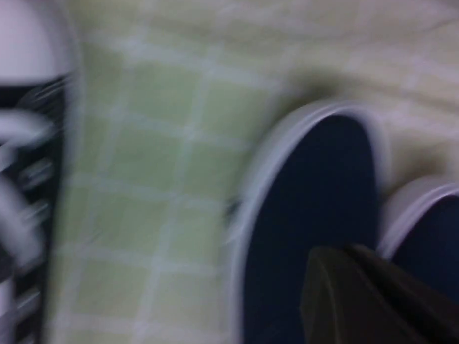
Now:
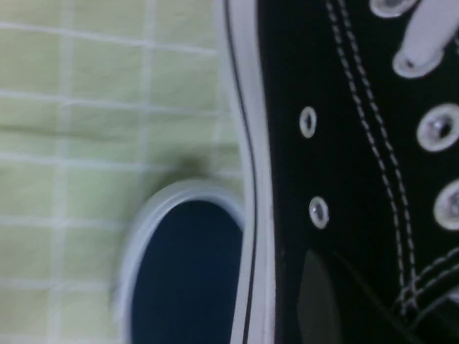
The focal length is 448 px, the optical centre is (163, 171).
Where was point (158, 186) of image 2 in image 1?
[290, 111]
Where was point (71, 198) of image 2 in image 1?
[211, 110]
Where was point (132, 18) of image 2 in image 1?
out of view
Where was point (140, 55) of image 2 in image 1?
out of view
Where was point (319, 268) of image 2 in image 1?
on the gripper
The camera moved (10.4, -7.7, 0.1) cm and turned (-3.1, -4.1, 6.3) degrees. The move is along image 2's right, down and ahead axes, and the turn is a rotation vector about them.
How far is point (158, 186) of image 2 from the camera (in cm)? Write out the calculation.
In image 1: (290, 111)
Lens distortion: small
Corrected for the turn = (290, 111) rotated by (3.1, 4.1, -6.3) degrees = (318, 69)
Shift in x = 318 - 158 = 160 px
Pixels from centre = 318 - 163 = 155 px
Depth = (focal length × move right - pixels from centre × move ahead) / shift = (448 × 10.4 - 155 × 0.1) / 160 = (4659.2 - 15.5) / 160 = 4643.7 / 160 = 29.0 cm
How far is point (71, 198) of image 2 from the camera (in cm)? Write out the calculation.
In image 1: (211, 110)
Lens distortion: small
Corrected for the turn = (211, 110) rotated by (3.1, 4.1, -6.3) degrees = (236, 78)
Shift in x = 236 - 71 = 165 px
Pixels from centre = 236 - 163 = 73 px
Depth = (focal length × move right - pixels from centre × move ahead) / shift = (448 × 10.4 - 73 × 0.1) / 165 = (4659.2 - 7.3) / 165 = 4651.9 / 165 = 28.2 cm
